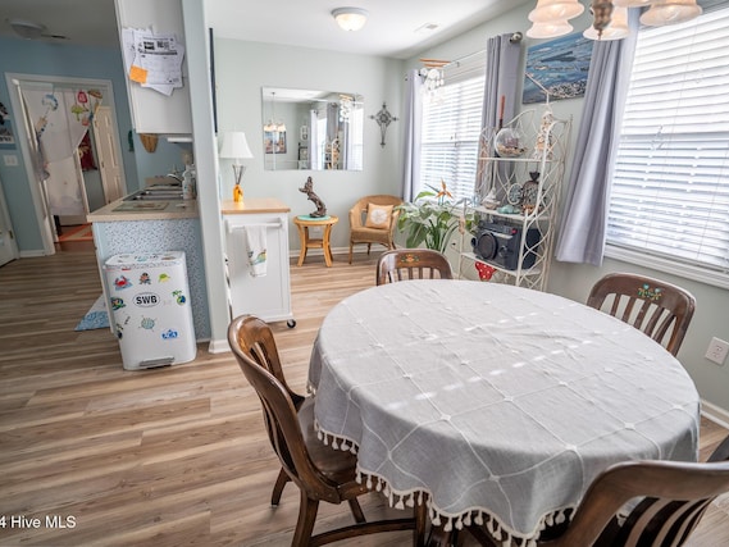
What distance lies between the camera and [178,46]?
2222mm

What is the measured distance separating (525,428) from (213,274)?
216cm

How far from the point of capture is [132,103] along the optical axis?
2.24m

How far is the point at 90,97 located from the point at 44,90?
53 cm

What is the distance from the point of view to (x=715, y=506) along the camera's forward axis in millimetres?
1503

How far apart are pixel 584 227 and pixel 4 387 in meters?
3.56

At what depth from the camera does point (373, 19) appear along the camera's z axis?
3365 millimetres

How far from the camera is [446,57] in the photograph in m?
3.97

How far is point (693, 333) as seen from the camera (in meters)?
2.06

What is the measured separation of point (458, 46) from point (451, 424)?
3.95 m

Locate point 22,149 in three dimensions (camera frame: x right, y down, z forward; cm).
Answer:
(-386, -141, 446)

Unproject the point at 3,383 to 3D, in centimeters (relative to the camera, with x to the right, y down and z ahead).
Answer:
(-205, 63, 224)

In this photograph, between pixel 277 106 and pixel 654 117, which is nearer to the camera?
pixel 654 117

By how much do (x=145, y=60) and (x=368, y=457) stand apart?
2.39 metres

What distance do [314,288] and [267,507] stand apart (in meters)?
2.45

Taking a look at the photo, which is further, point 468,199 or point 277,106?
point 277,106

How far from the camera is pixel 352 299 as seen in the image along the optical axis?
153cm

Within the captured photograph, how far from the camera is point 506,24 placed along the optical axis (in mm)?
3136

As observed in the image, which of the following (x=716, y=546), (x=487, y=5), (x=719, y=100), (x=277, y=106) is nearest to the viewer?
(x=716, y=546)

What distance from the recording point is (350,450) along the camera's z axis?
1.06 m

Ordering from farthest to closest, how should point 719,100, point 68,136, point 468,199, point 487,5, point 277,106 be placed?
point 68,136 → point 277,106 → point 468,199 → point 487,5 → point 719,100

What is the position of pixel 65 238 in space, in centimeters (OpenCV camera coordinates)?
(-433, -50, 571)

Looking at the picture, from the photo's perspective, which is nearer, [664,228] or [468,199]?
[664,228]
